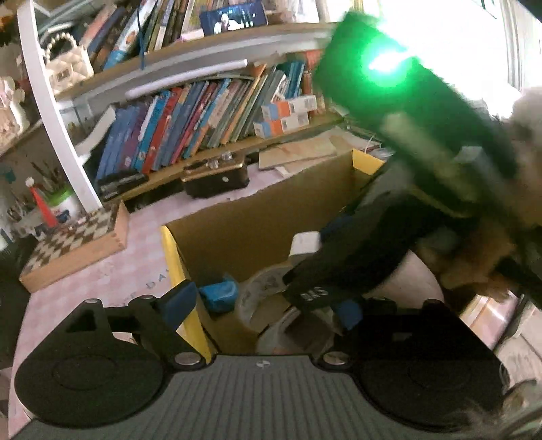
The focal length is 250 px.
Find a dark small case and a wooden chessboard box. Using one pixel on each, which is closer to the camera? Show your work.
Dark small case: pixel (204, 179), depth ≈ 48.2 cm
Wooden chessboard box: pixel (72, 249), depth ≈ 37.9 cm
Depths: 37.9 < 48.2
Closer to the camera: wooden chessboard box
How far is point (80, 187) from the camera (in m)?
0.457
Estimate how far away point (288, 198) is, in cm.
27.2
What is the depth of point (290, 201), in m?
0.276
